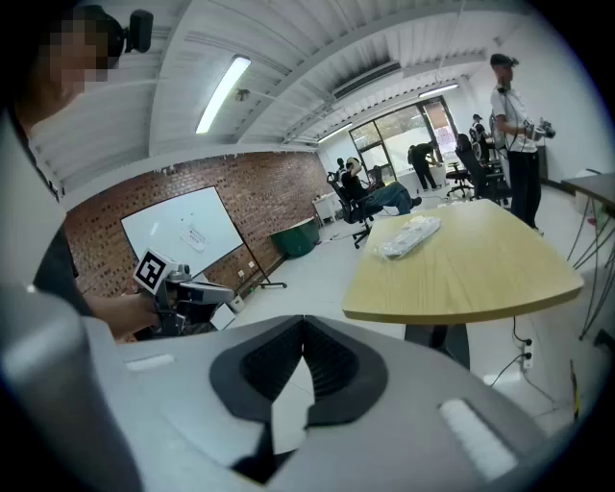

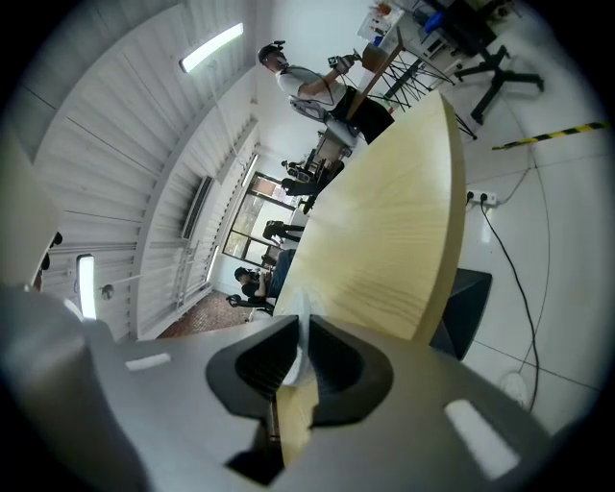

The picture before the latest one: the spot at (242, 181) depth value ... 2.60 meters
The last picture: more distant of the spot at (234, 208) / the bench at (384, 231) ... the spot at (234, 208)
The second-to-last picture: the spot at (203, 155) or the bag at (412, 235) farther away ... the spot at (203, 155)
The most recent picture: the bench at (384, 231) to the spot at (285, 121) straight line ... 4.76 meters
